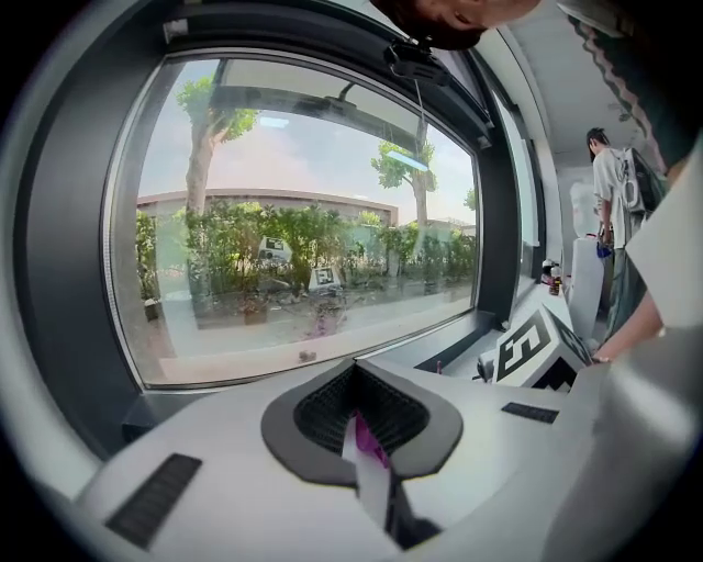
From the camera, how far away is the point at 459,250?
1.444ft

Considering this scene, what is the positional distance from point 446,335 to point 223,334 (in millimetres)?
439

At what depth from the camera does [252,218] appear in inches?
7.92

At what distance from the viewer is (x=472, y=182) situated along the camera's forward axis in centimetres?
45.1

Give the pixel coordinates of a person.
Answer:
[610, 187]

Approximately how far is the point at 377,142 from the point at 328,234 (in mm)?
218

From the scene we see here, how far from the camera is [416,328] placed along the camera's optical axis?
1.247 ft

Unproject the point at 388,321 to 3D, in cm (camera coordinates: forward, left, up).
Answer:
(33.7, -7.3, -8.7)

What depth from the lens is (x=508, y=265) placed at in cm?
40.5

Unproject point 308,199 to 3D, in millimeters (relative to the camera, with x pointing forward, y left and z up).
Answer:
(233, 69, 122)

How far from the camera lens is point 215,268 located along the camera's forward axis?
0.615 feet

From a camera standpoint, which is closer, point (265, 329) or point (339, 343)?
point (265, 329)

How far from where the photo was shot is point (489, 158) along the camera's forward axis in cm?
39.2

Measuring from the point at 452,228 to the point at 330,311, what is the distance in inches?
15.49

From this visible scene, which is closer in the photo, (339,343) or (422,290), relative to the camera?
(339,343)

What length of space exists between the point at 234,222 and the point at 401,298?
330 mm

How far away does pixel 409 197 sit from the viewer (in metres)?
0.325
